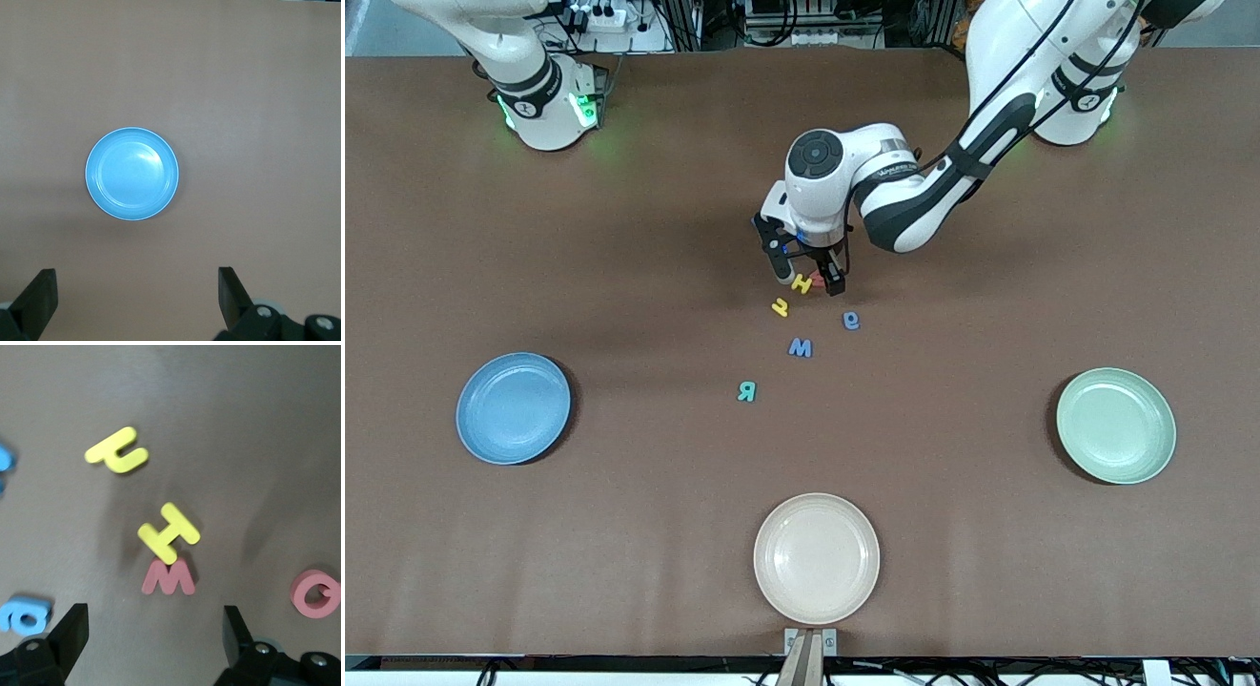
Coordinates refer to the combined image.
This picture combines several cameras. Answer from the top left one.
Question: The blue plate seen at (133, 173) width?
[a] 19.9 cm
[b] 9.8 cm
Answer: [a] 19.9 cm

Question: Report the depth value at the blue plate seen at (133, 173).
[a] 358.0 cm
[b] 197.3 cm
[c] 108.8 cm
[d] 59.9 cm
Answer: [d] 59.9 cm

